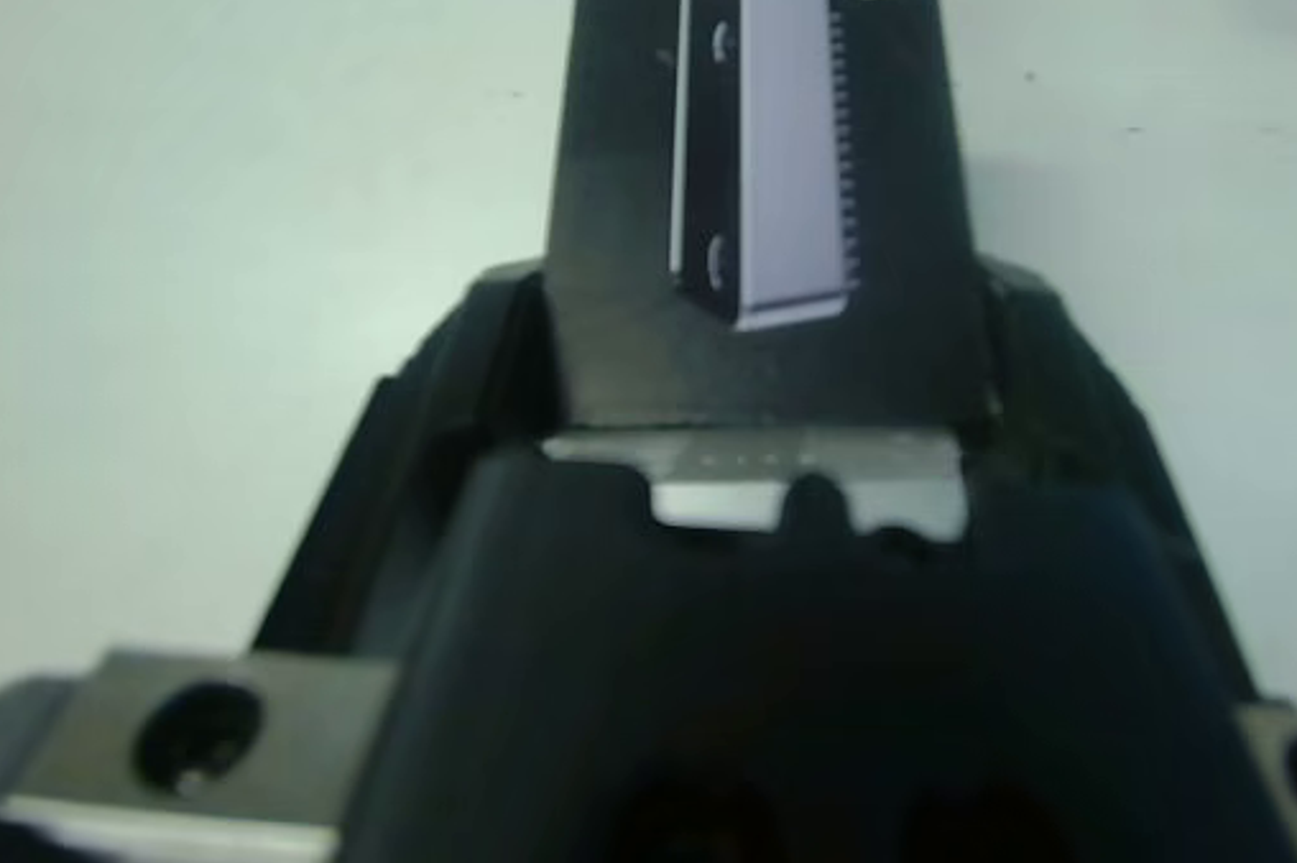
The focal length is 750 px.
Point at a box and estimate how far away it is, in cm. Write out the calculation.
Location: (762, 261)
Opposite edges: (564, 127), (951, 109)
Apparent span = sqrt((951 - 564)**2 + (127 - 109)**2) = 387 px
Actual span ~ 5.4 cm
Distance from the camera = focal length * actual span / apparent span = 750 * 5.4 / 387 = 10.5 cm
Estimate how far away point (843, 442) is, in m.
0.092
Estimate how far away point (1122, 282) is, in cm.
19.7
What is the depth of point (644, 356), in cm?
9.4
